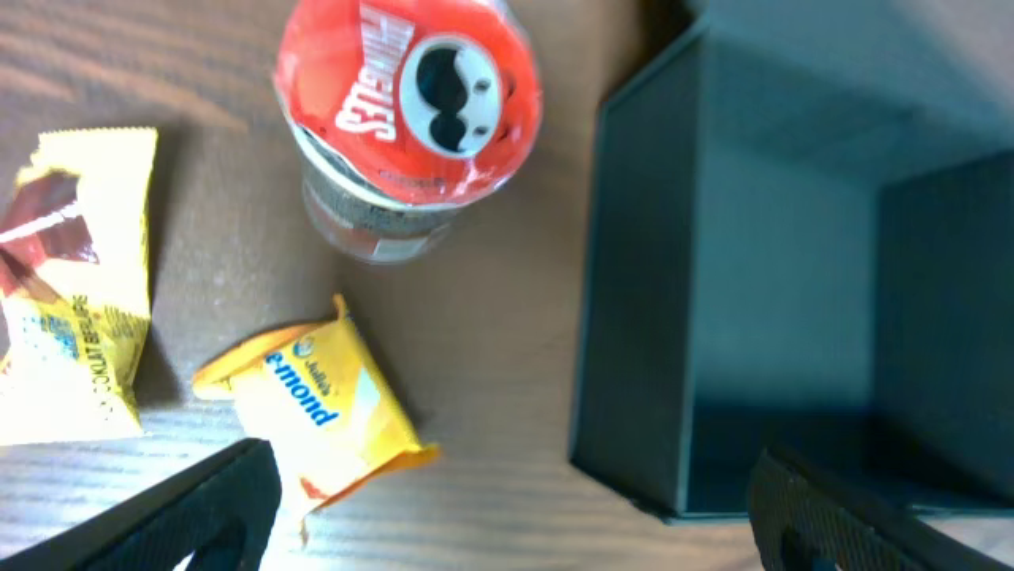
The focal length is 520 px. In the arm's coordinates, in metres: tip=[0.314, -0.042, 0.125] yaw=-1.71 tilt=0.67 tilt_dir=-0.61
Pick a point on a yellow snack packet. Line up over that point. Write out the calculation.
Yellow snack packet: at (75, 306)
Going straight down, the gripper lands at: (403, 400)
Error right in the image ≈ -0.114 m
Error up in the image ≈ 0.035 m
Image right, in the arm's axes = (cos(yaw), sin(yaw)) = (cos(-1.71), sin(-1.71)) = (-0.139, -0.990)
Image up, in the arm's axes = (-sin(yaw), cos(yaw)) = (0.990, -0.139)
Move = error right × image right + error up × image up = -0.114 × (-0.139, -0.990) + 0.035 × (0.990, -0.139) = (0.050, 0.108) m
New position = tip + move = (0.314, -0.042) + (0.050, 0.108) = (0.364, 0.066) m
Length of the move = √(0.050² + 0.108²) = 0.119 m
Already lined up (within 0.02 m)? 0.119 ≥ 0.02, so no
